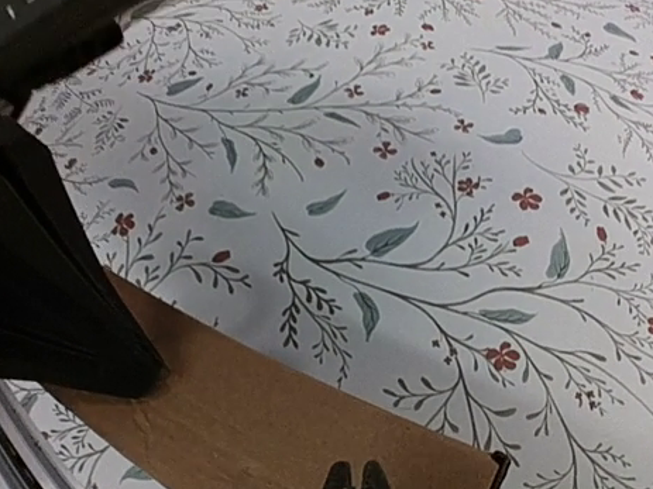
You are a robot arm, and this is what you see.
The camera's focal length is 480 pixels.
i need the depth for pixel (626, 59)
30.9 centimetres.
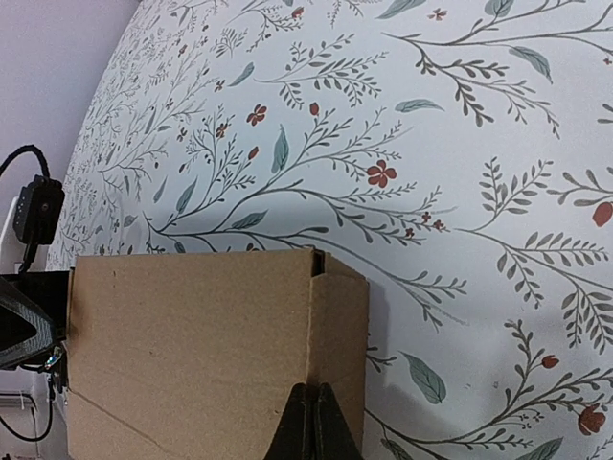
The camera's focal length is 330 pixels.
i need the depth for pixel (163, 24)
39.9 centimetres.
